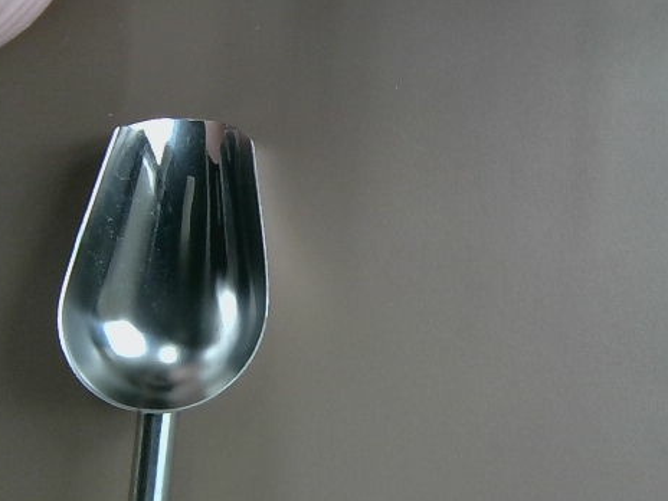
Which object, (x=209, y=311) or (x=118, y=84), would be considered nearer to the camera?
(x=209, y=311)

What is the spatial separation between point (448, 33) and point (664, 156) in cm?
13.2

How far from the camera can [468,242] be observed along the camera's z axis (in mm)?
352

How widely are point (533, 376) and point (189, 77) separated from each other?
0.243m

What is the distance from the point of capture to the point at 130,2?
14.24 inches

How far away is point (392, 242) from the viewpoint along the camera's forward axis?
355 mm

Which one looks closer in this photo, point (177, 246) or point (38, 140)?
point (177, 246)

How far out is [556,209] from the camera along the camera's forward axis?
35.0 centimetres

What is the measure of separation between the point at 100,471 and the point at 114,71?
0.214 metres

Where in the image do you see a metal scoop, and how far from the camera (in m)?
(161, 278), 0.340 m

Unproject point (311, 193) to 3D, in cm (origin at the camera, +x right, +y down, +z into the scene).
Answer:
(-1.2, -3.0, 35.7)

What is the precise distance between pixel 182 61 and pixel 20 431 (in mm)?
216

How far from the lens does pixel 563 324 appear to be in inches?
13.76

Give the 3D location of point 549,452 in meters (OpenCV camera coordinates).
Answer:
(0.116, 0.109, 0.350)

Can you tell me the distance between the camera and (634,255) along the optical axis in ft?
1.140

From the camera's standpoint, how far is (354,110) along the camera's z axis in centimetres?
35.5

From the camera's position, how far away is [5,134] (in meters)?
0.366
